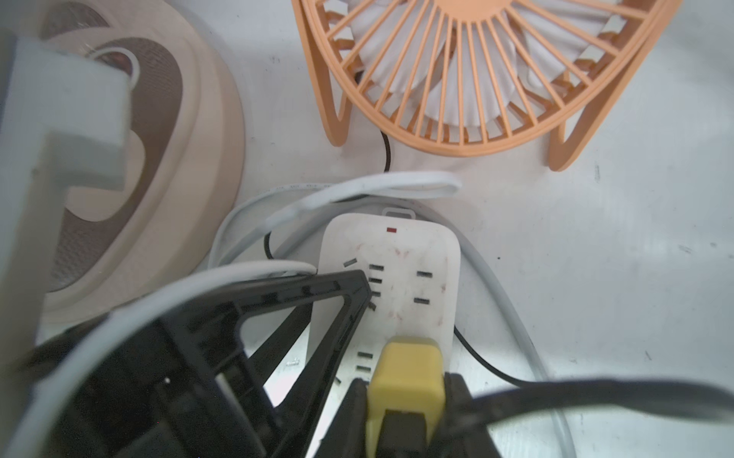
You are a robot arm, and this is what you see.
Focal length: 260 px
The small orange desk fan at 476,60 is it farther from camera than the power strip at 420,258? No
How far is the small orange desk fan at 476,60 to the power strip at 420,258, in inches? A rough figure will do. 3
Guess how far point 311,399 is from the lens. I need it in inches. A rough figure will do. 4
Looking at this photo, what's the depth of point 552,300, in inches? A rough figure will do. 6
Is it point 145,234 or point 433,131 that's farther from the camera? point 145,234
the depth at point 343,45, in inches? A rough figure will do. 4
